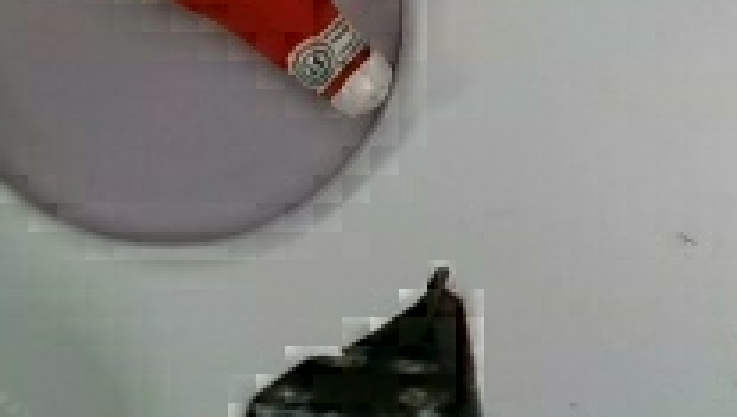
Next, the distance between pixel (589,290) and pixel (589,386). Give it in meters. Reply in plain English.
Approximately 0.051 metres.

How far would I have to move to get from pixel (553,294) to pixel (169,222) in a straight line in meters? Reply in plain English.
About 0.205 metres.

Give me the direct distance from pixel (432,390) to pixel (550,343). Give it in meters. Reply in plain English.
I get 0.474 metres.

Compute the depth of pixel (169,222) in camera coordinates. Give it in meters. Reply in plain English.
Somewhere near 0.571 metres.

Please tell me the depth of pixel (589,386) as seen from the camera. Give it in meters. Reply in plain English.
Roughly 0.588 metres.

quick q: pixel (550,343) under 0.3 metres from the cam?
no

Is pixel (589,290) further back in the scene than pixel (432,390)?
yes

Pixel (553,294) — depth in meters? Reply in plain English.
The camera is 0.585 metres from pixel (553,294).

